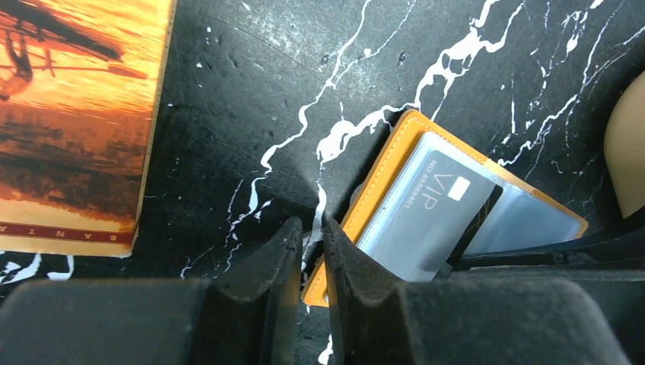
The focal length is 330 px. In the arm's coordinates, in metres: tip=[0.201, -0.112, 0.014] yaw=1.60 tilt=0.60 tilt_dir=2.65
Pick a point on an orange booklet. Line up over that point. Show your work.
Orange booklet: at (84, 52)
Where the gripper would land: (309, 221)
Error right in the picture ~ -0.070 m
Error up in the picture ~ 0.072 m
Picture right, in the arm's axes = (cos(yaw), sin(yaw)) = (cos(1.60), sin(1.60)) = (-0.029, 1.000)
Picture up, in the arm's axes = (-sin(yaw), cos(yaw)) = (-1.000, -0.029)
Move = error right * picture right + error up * picture up = -0.070 * (-0.029, 1.000) + 0.072 * (-1.000, -0.029) = (-0.070, -0.072) m
Target = tip + move = (0.201, -0.112) + (-0.070, -0.072) = (0.131, -0.184) m
Length of the move = sqrt((-0.070)**2 + (-0.072)**2) = 0.100 m
Lined up already (within 0.02 m)? 0.100 >= 0.02, so no
